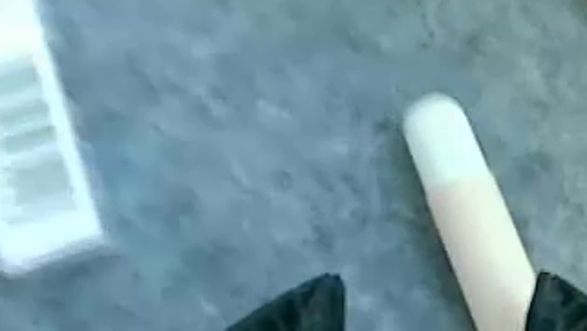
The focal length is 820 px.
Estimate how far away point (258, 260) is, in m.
0.131
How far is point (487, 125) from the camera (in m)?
0.139
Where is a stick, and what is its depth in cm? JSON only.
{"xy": [478, 224], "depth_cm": 12.8}
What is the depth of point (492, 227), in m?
0.129
